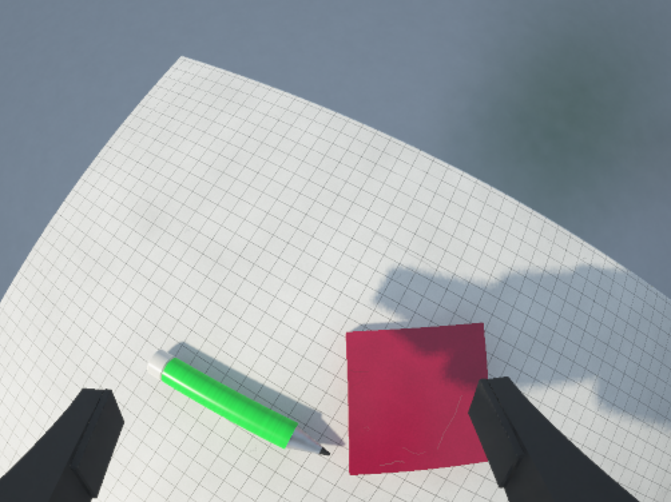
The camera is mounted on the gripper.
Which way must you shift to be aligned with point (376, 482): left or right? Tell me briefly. My answer: right.
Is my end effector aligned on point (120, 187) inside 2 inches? No
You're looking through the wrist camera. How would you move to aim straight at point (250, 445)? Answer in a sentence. The move is 0.8 inches left and 3.2 inches down.
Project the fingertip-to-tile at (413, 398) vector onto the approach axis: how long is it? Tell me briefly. About 2.1 inches, forward only.
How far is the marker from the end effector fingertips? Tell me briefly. Close to 3.3 inches.
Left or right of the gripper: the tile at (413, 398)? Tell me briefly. The tile at (413, 398)? right.
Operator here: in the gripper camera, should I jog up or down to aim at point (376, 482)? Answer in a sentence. Move down in the image.
